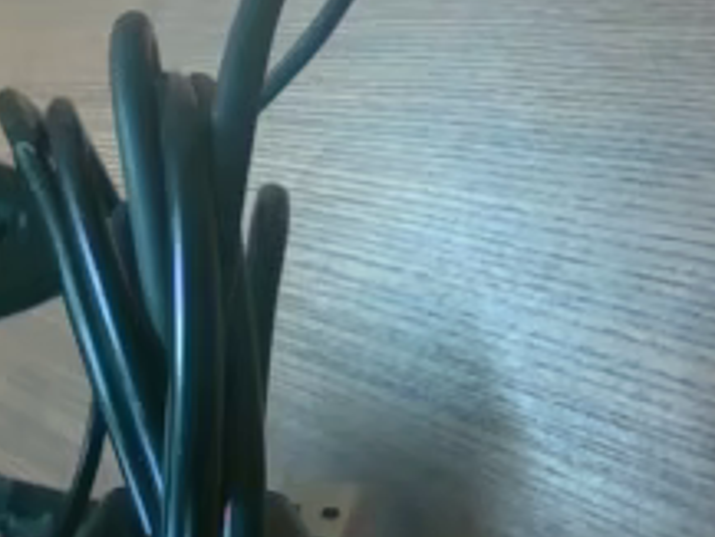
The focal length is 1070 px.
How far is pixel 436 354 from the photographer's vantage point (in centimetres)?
26.6

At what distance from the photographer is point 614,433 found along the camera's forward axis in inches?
9.12

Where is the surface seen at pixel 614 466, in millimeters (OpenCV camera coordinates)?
(50, 39, 229)

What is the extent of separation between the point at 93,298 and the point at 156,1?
1.105ft

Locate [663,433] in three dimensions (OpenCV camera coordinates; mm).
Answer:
(59, 32, 225)

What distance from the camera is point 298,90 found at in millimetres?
334

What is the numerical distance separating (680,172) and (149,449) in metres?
0.180

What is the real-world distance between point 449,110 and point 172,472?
217 mm

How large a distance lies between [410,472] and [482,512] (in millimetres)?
22

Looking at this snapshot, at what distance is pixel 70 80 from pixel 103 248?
13.95 inches

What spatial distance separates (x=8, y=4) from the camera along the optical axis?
1.632ft

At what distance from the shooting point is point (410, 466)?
260 mm

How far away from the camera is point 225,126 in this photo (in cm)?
10.0

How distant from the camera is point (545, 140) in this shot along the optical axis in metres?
0.267

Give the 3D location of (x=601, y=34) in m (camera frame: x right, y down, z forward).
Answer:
(0.059, -0.058, 0.267)

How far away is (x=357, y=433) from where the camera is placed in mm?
274

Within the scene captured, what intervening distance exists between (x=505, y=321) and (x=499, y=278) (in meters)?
0.011

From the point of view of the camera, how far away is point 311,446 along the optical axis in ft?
0.925
